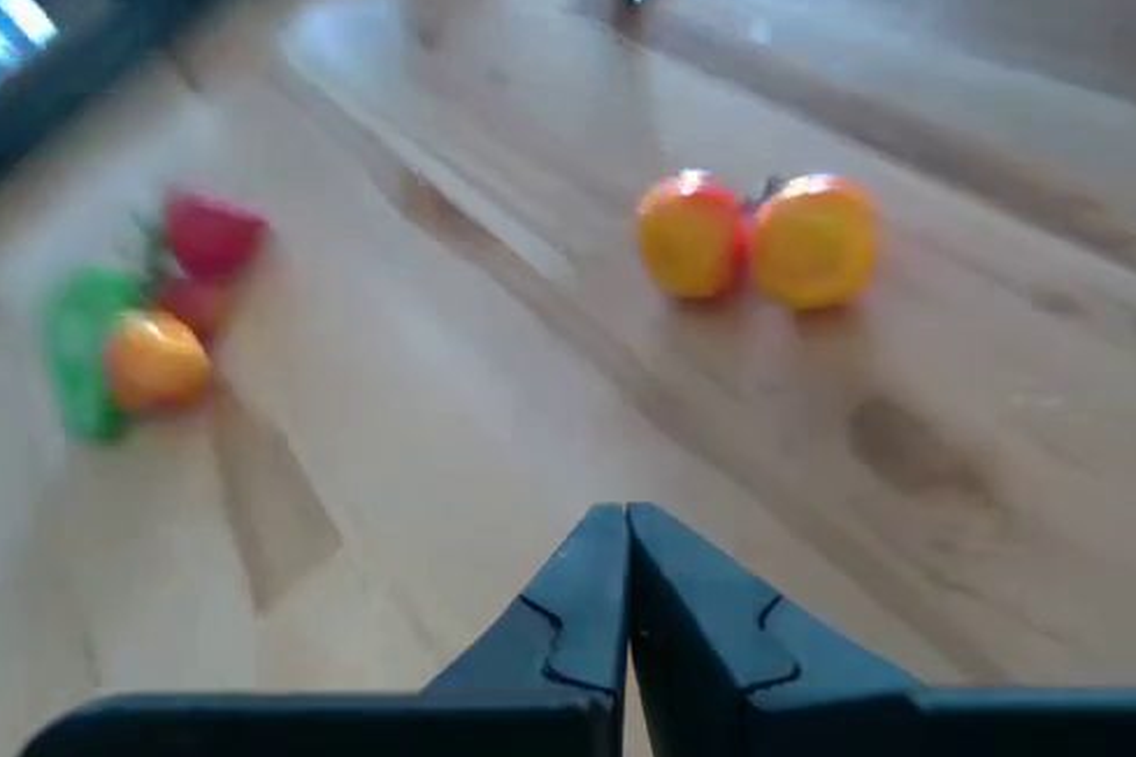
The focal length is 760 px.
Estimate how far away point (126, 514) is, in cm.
24.4
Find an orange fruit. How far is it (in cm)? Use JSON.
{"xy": [814, 235], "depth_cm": 17.3}
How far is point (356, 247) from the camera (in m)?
0.27
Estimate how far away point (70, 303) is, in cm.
26.7
